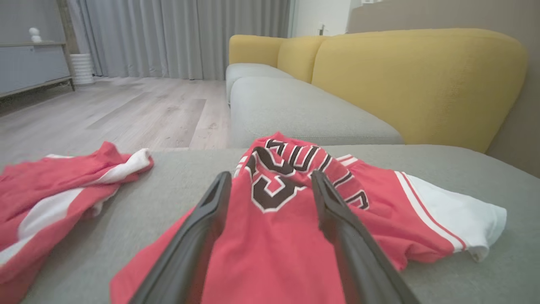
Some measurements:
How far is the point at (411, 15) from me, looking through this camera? About 42in.
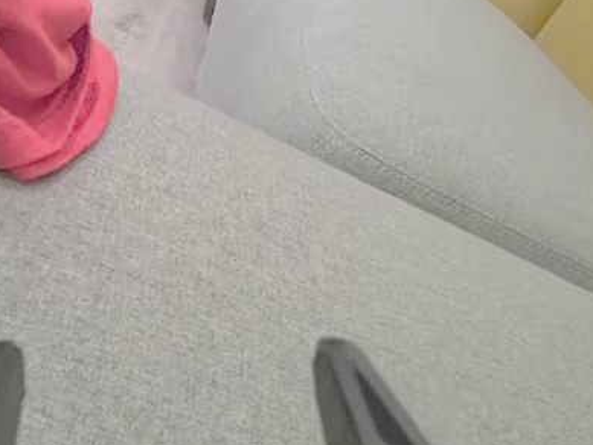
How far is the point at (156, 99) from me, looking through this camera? About 15in.
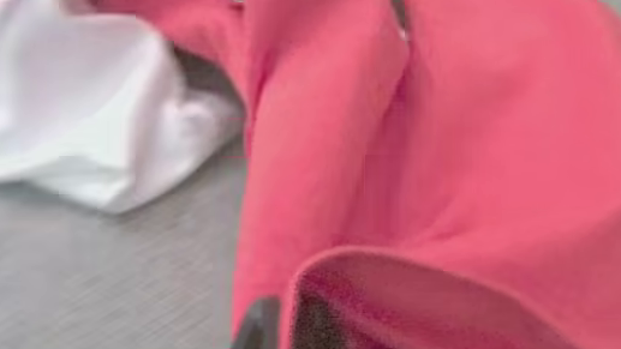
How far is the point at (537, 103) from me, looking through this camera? About 6in.
